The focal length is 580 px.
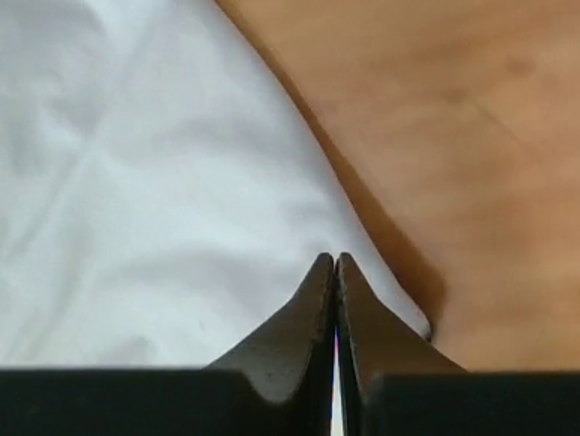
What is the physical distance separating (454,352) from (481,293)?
0.120 ft

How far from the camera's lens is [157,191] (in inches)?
12.05

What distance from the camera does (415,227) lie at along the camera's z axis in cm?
26.6

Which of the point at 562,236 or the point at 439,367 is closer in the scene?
the point at 439,367

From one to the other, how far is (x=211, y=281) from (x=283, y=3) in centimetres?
14.8

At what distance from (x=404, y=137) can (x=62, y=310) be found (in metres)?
0.24

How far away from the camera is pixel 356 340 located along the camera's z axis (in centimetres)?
9.1

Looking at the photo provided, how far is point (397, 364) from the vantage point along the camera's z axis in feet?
0.26

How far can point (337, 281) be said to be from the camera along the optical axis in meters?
0.12

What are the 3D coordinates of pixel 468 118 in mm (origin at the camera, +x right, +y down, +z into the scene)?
(75, -42, 238)

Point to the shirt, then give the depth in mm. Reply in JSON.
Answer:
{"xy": [47, 133], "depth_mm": 320}

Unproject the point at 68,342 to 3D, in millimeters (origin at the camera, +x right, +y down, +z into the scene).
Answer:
(-136, 76, 376)

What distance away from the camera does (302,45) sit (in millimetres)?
252

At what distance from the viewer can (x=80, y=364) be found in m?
0.38

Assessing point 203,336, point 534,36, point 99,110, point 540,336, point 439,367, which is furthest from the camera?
point 203,336

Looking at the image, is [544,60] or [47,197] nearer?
[544,60]

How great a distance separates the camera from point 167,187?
30.2 cm

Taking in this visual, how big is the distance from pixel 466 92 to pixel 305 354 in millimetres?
178
